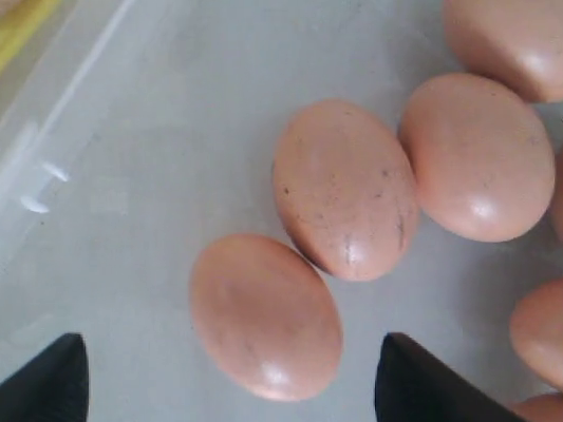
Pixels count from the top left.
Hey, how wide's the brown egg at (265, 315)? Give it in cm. Around 4.0 cm across.
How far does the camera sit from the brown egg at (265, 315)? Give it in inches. The brown egg at (265, 315) sits about 5.8 in away.
